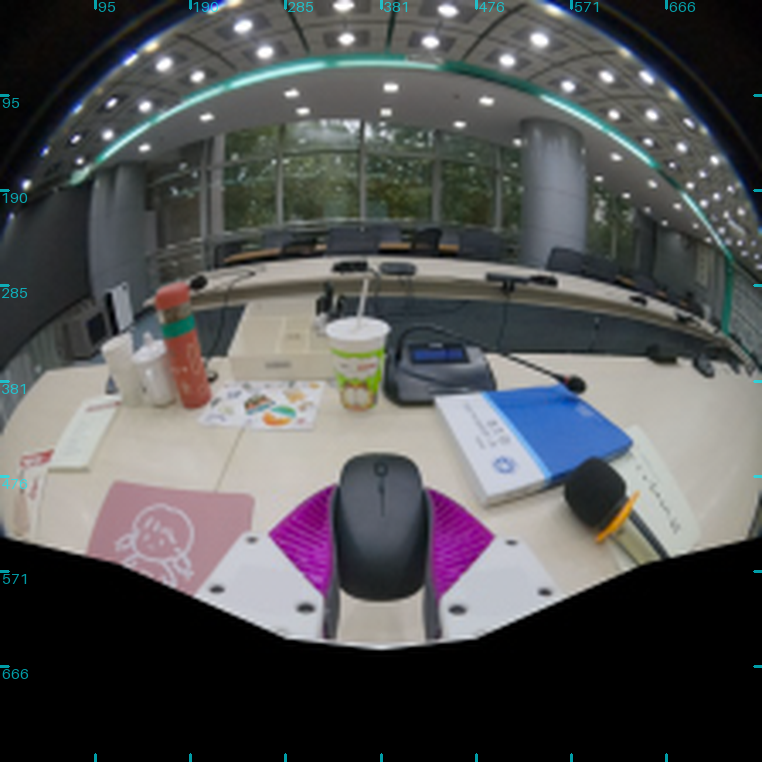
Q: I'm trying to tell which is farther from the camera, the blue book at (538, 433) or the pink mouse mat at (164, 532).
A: Farther: the blue book
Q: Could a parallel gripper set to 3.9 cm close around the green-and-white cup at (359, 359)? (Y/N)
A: N
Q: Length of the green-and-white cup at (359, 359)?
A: Maybe 12.9 cm.
